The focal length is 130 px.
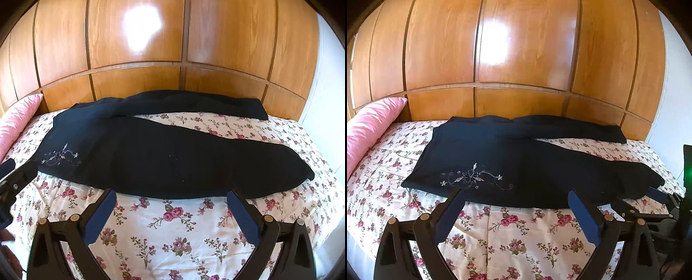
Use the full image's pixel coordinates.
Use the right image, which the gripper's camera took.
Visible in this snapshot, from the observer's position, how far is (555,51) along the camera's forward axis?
401 mm

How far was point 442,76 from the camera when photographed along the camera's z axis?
435mm

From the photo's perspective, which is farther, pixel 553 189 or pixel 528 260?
pixel 553 189

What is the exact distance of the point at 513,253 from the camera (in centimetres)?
15.3

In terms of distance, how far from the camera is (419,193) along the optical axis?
217 mm

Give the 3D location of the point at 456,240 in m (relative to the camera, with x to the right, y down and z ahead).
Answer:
(-0.094, 0.143, 0.156)

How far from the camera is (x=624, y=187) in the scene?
10.75 inches

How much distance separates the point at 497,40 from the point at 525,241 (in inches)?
23.55

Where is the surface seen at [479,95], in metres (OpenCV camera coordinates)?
(-0.156, -0.222, 0.498)

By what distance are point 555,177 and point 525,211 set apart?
107 millimetres

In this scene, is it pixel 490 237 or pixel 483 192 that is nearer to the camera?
pixel 490 237

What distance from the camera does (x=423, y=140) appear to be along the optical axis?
1.234ft

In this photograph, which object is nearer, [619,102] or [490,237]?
[490,237]

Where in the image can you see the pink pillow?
(371, 129)

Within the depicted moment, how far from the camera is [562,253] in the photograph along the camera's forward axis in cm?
15.3

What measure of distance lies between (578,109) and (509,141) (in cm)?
39.0

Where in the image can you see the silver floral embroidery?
(474, 177)

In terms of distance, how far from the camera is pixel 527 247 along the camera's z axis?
0.536 ft

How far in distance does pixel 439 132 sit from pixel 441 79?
262mm
